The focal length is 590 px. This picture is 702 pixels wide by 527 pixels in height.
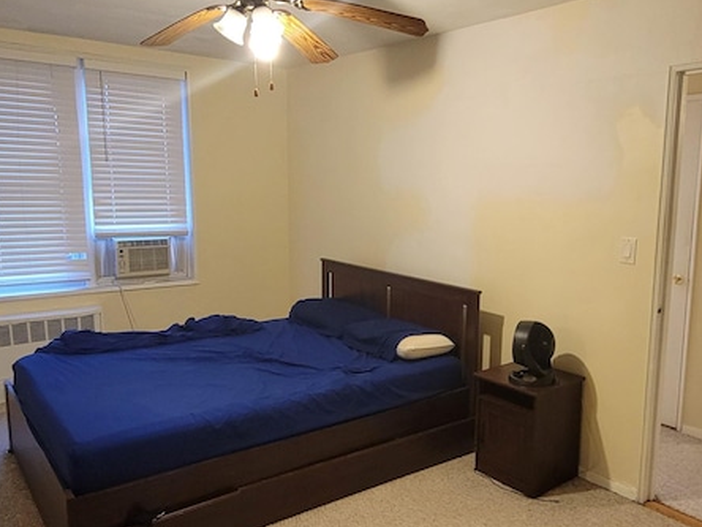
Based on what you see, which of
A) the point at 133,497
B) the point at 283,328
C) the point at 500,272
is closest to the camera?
the point at 133,497

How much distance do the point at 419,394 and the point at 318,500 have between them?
772 mm

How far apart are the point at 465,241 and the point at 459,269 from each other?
0.62 feet

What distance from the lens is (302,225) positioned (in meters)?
5.21

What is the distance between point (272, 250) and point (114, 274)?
1.29 m

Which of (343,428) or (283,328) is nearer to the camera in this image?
(343,428)

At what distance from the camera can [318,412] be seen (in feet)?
9.29

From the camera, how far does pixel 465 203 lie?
3.61m

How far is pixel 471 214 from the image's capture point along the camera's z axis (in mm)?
3569

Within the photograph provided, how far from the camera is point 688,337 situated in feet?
11.6

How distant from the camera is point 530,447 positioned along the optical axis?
9.12 ft

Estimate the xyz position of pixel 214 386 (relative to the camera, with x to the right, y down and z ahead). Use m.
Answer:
(-0.66, 0.60, 2.95)

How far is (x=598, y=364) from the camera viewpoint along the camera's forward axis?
9.57ft

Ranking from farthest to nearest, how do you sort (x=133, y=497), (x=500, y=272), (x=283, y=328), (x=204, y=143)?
(x=204, y=143) > (x=283, y=328) > (x=500, y=272) > (x=133, y=497)

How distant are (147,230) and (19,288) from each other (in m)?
0.93

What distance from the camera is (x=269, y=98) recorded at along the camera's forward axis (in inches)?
203

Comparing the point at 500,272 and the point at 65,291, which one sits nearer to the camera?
the point at 500,272

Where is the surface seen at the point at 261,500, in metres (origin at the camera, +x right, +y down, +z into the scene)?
(-0.39, 1.05, 2.63)

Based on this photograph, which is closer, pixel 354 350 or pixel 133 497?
pixel 133 497

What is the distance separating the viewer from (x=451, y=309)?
357cm

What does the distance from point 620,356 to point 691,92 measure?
69.7 inches

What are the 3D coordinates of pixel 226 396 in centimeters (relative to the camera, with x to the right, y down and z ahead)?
(-57, 62, 279)

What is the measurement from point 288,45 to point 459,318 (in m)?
2.27
